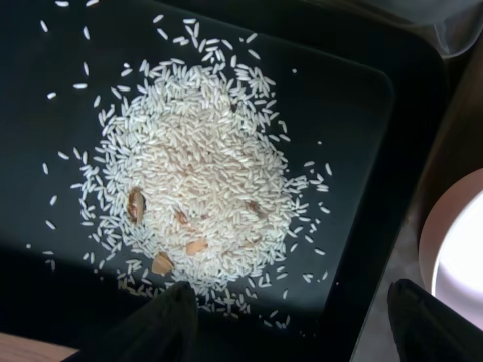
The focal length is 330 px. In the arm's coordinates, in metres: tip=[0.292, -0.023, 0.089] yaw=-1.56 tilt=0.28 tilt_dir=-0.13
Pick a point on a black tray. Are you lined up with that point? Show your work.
Black tray: pixel (58, 307)
Where the gripper would land: (281, 211)
Gap right in the picture ≈ -0.127 m
Gap up in the picture ≈ -0.054 m
Picture right, in the arm's axes = (cos(yaw), sin(yaw)) = (cos(-1.56), sin(-1.56)) = (0.011, -1.000)
Picture up, in the arm's axes = (-sin(yaw), cos(yaw)) = (1.000, 0.011)
Move = gap right × picture right + gap up × picture up = -0.127 × (0.011, -1.000) + (-0.054) × (1.000, 0.011) = (-0.055, 0.126) m
Goal = tip + move = (0.292, -0.023) + (-0.055, 0.126) = (0.237, 0.103) m
Length of the move = √((-0.055)² + 0.126²) = 0.137 m
Lined up (within 0.02 m)? 0.137 ≥ 0.02, so no
